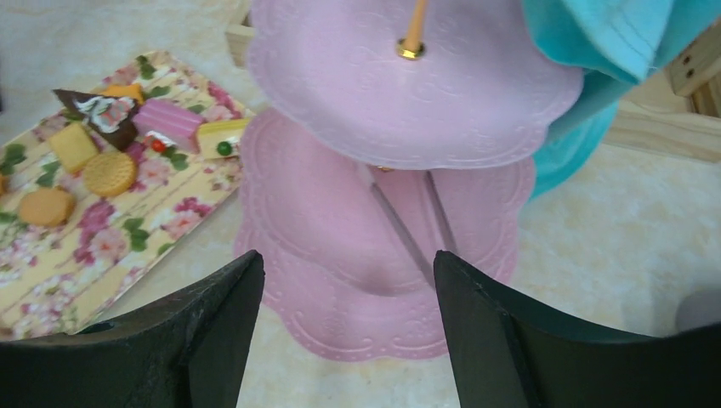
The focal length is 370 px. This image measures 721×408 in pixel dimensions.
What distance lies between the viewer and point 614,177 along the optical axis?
15.87 inches

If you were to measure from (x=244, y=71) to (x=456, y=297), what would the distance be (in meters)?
0.412

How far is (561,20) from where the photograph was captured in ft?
0.529

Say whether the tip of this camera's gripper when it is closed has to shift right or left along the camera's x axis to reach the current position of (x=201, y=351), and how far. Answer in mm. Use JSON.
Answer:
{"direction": "left", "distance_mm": 34}

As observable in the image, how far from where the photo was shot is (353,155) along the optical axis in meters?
0.136

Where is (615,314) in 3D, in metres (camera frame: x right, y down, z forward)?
(0.236, 0.100, 0.336)

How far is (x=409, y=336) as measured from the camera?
311 millimetres

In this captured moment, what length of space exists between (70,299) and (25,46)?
34.1cm

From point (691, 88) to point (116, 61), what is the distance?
0.701 meters

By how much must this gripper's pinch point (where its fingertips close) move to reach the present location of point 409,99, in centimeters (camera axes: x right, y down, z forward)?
(2.6, -6.9, 1.9)

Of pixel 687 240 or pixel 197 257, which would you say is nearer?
pixel 197 257

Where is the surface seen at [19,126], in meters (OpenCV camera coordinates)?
(-0.370, -0.087, 0.394)

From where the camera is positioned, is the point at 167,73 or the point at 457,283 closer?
the point at 457,283

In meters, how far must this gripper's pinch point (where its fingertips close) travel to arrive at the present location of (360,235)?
0.091

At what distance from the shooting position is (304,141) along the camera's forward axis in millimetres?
272

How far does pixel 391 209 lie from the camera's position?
250 millimetres

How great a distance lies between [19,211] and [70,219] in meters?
0.039

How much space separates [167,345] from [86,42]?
536mm

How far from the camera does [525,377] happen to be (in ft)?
0.239

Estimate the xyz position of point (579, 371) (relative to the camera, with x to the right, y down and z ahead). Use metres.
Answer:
(0.034, 0.025, 0.056)

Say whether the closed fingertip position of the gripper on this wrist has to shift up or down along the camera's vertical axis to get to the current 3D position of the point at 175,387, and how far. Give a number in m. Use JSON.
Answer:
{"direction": "down", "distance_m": 0.017}

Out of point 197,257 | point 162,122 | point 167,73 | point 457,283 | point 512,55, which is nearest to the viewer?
point 457,283

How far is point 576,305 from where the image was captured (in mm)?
338

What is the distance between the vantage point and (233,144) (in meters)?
0.355

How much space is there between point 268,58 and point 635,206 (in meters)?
0.409

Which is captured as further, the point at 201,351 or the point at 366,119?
the point at 366,119

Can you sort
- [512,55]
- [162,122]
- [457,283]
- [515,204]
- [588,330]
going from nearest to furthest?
[588,330], [457,283], [512,55], [515,204], [162,122]
